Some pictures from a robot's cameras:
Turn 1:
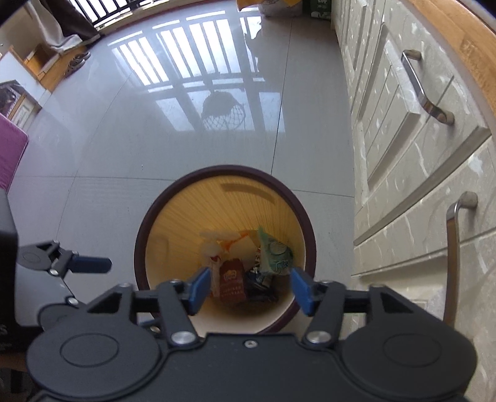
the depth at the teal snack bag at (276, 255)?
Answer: 40.3 centimeters
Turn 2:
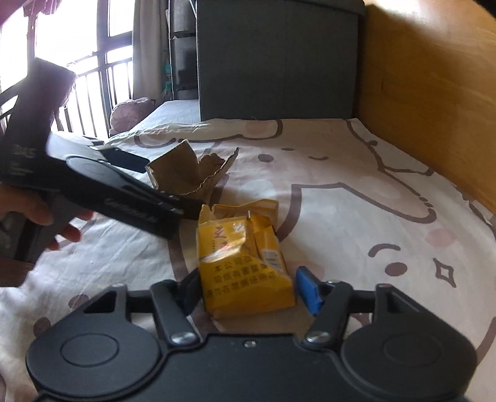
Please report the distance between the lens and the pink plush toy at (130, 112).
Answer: 111.8 centimeters
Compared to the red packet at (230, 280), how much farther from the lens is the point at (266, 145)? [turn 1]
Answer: 17.8 centimeters
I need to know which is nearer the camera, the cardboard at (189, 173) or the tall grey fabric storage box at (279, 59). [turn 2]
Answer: the cardboard
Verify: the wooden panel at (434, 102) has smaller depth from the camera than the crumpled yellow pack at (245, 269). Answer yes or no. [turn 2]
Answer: no
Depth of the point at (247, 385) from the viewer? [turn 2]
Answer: 4.0 centimeters
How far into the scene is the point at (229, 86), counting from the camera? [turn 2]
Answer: 40.3 centimeters
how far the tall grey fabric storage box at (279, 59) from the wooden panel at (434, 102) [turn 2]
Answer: 30.1 centimeters
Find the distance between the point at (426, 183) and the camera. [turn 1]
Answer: 16.5 centimeters
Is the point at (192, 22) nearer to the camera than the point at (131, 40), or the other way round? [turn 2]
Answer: the point at (192, 22)
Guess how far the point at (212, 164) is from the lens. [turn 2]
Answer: 25.3 centimeters
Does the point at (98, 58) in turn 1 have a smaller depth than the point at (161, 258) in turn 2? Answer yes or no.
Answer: no
